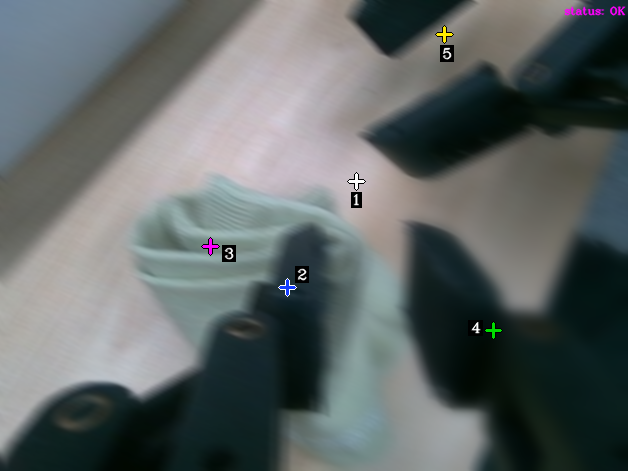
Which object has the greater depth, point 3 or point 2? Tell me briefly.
Between point 3 and point 2, the greater distance from the camera belongs to point 3.
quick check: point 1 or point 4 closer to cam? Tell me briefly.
Looking at point 1 and point 4, the camera sits closer to point 4.
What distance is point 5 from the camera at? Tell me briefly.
The depth of point 5 is 20.5cm.
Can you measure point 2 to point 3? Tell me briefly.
The straight-line distance between point 2 and point 3 is 4.2cm.
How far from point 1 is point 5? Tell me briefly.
Taking depth into account, point 5 and point 1 are 9.3cm apart.
